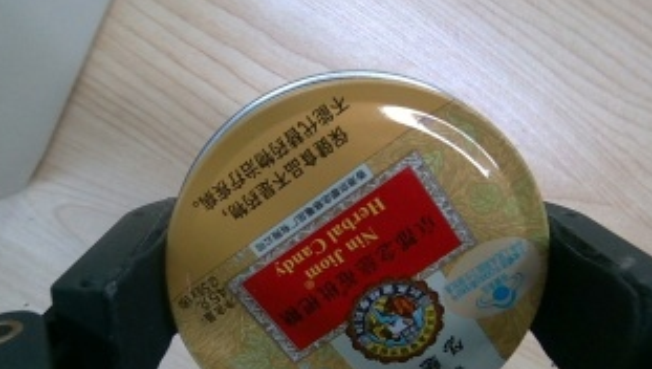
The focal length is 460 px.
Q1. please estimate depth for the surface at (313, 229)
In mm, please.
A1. 76 mm

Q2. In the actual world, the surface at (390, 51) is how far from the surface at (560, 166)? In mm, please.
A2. 94 mm

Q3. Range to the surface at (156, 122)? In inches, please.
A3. 7.6 in

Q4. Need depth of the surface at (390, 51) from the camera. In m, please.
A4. 0.196 m

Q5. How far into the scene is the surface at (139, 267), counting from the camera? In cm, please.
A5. 7.1 cm

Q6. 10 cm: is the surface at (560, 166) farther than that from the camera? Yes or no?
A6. yes

